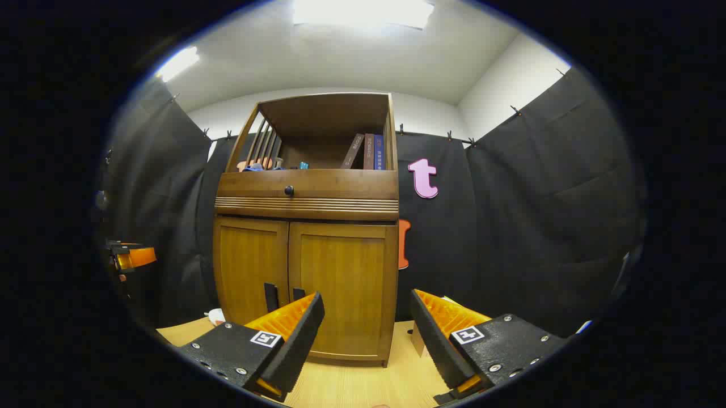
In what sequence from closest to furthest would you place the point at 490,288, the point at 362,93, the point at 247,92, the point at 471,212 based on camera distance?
the point at 362,93 < the point at 490,288 < the point at 471,212 < the point at 247,92

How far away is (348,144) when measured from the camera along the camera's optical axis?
0.941 metres

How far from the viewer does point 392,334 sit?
0.386 meters

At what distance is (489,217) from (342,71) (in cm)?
264.2

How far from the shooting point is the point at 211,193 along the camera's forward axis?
81.2cm

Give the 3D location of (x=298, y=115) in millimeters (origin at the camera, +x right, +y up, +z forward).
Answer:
(-329, 519, 741)

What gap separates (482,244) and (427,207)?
49.8 cm

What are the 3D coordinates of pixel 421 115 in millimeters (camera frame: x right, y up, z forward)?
(759, 1410, 2046)

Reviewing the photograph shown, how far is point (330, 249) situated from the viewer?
1.433ft

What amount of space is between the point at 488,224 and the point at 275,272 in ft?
3.999

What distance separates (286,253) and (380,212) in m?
0.273

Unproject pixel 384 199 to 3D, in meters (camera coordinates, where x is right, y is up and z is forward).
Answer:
(0.050, 0.025, 0.465)

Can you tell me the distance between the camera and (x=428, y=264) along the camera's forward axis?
1.018 metres

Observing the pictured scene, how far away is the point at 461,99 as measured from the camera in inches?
80.27

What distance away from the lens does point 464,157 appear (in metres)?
1.220

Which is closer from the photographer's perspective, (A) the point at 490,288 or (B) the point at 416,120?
(A) the point at 490,288

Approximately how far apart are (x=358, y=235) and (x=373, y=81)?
267.5cm

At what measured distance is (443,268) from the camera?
1.013 m

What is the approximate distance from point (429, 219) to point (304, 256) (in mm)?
858

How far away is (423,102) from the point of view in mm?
2135

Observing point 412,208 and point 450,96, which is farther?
point 450,96

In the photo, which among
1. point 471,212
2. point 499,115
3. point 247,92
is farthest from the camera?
point 247,92

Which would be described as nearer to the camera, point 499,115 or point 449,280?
point 449,280
